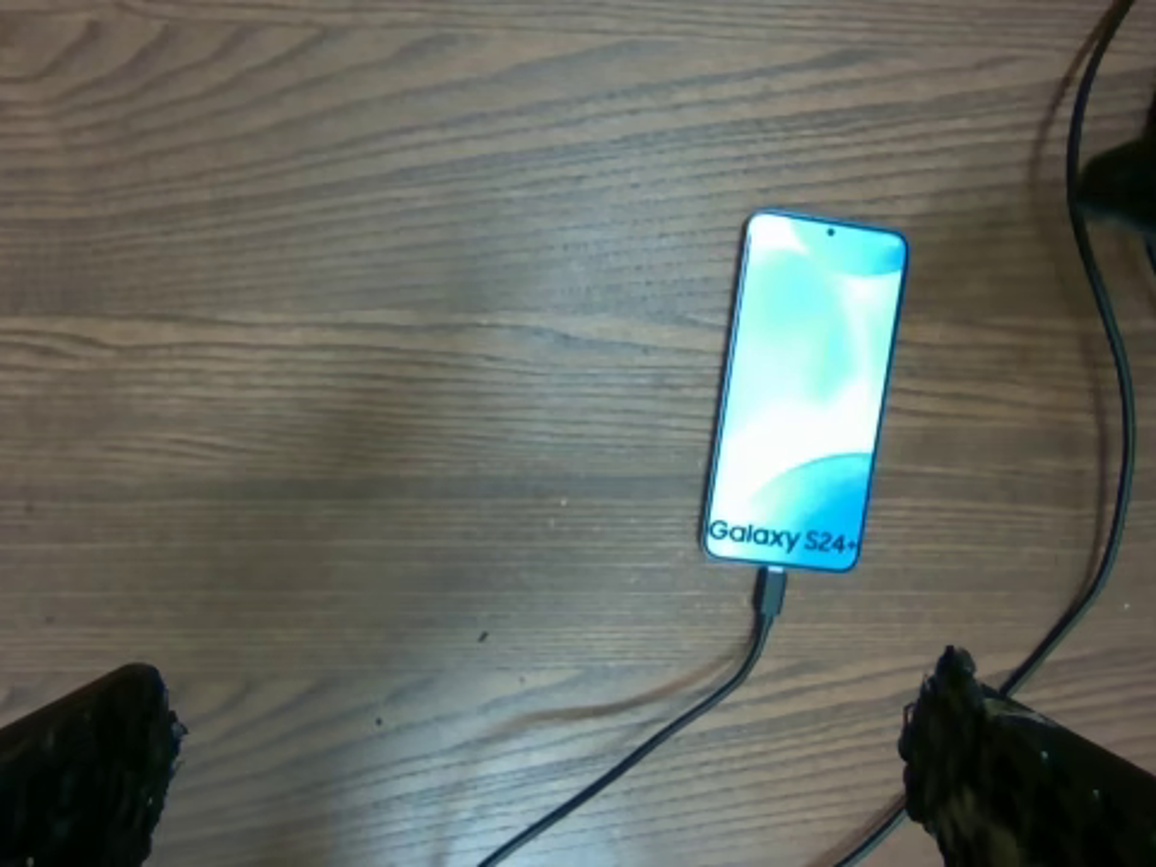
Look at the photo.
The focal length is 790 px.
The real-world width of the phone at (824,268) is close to 7.6 centimetres.
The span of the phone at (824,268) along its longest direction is 15.6 centimetres.
